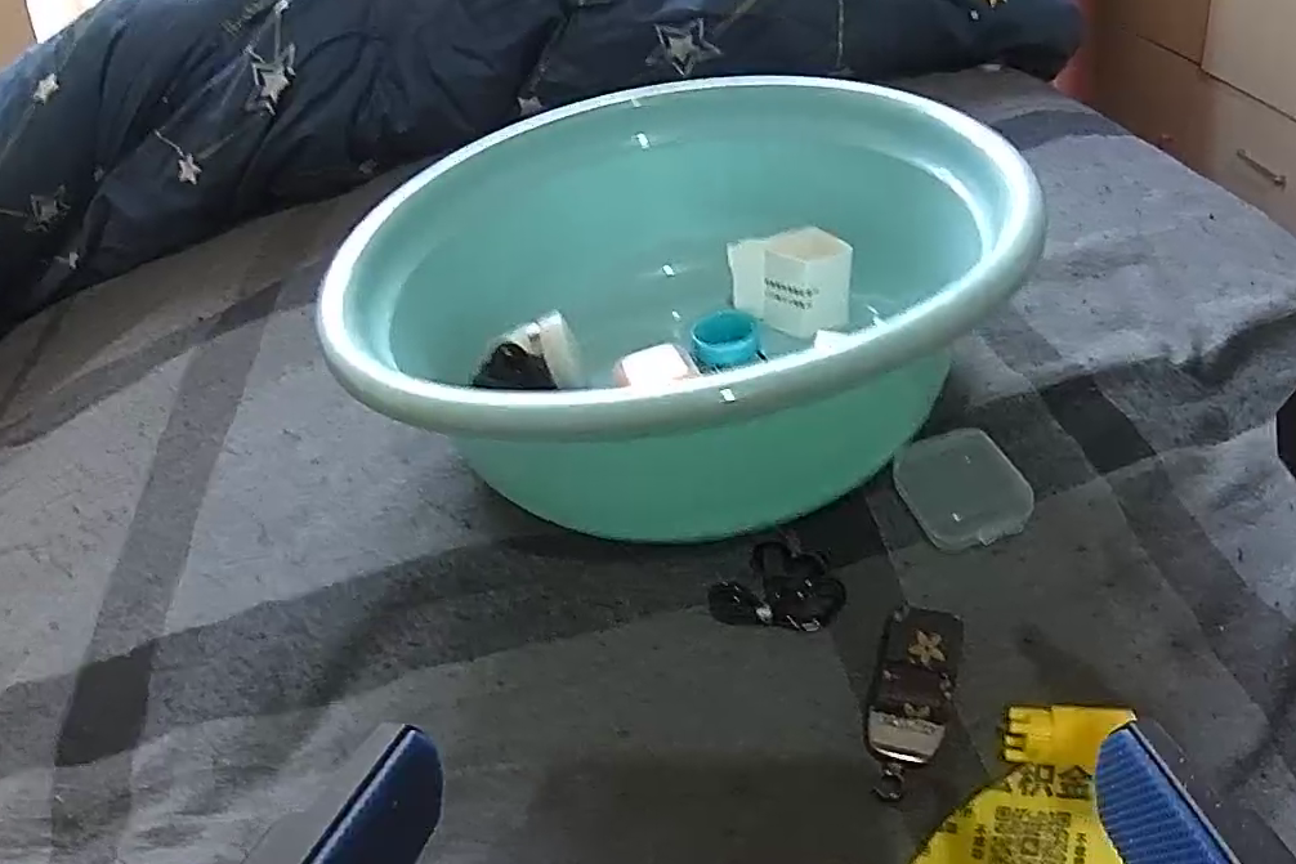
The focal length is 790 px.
Which has less clearance from the photo's bottom edge, the yellow packet located at column 1022, row 862 or the dark key pouch?
=> the yellow packet
A vertical line starts at the photo's centre and slides sideways. To reach a side edge without ever crossing the dark key pouch, which way should it slide, left or right?
=> left
Is this statement false or true: the teal basin located at column 983, row 179 is larger than the dark key pouch in real life?
=> true
Which would more easily pass through a narrow gap, the teal basin located at column 983, row 179 or the dark key pouch?
=> the dark key pouch
What sign is the dark key pouch's horizontal offset from centre if leftward counts as positive, negative or positive?
=> negative
